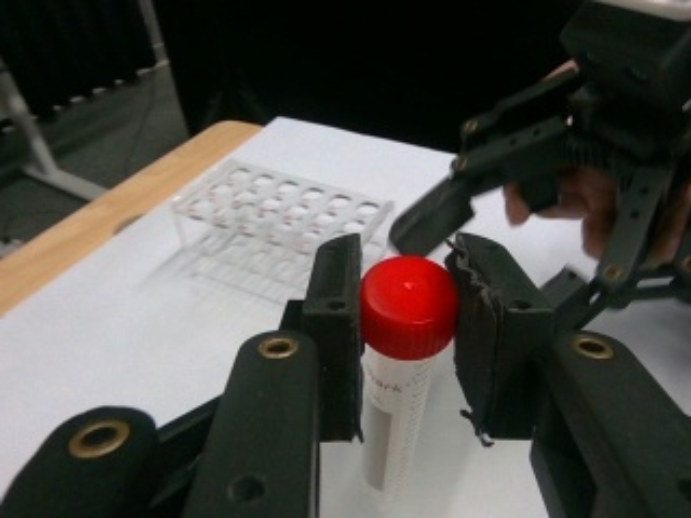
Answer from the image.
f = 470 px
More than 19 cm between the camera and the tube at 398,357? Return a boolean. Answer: False
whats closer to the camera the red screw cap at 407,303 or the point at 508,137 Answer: Should be the red screw cap at 407,303.
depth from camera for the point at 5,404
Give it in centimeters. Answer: Depth: 32 cm.
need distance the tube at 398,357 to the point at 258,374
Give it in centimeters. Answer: Roughly 3 cm in a straight line.
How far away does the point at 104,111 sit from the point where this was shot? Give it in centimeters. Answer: 215 cm.
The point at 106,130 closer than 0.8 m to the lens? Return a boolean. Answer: False
